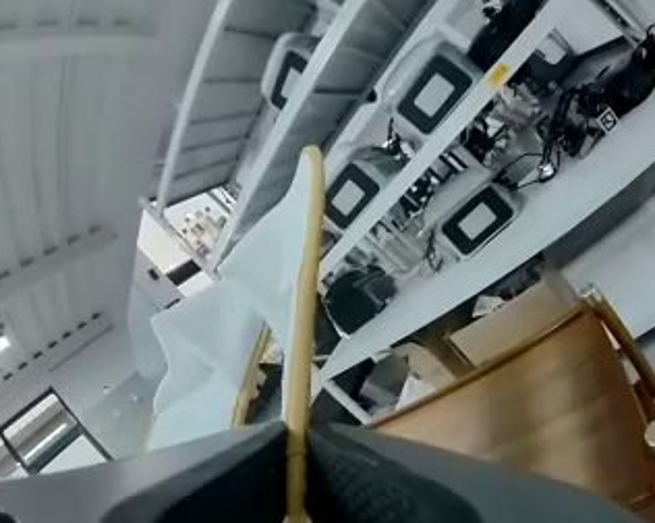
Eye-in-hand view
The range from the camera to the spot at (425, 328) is 125.9 cm.
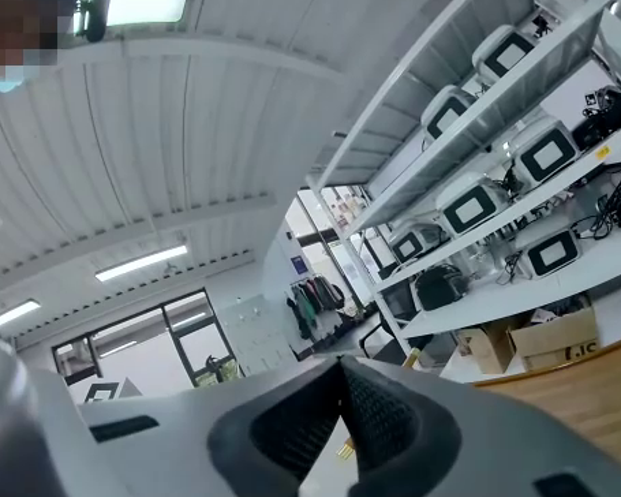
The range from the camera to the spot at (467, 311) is 90.4 cm.
